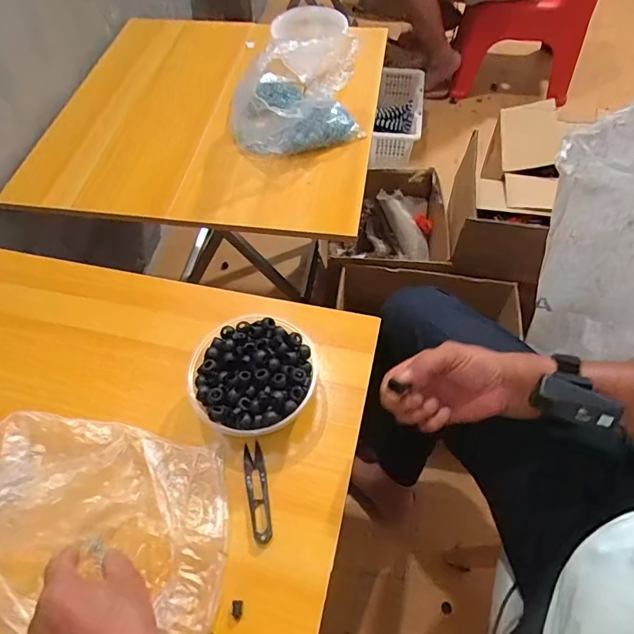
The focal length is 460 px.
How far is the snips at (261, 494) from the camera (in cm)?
48.9
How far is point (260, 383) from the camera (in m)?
0.495
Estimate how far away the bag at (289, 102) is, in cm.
75.9
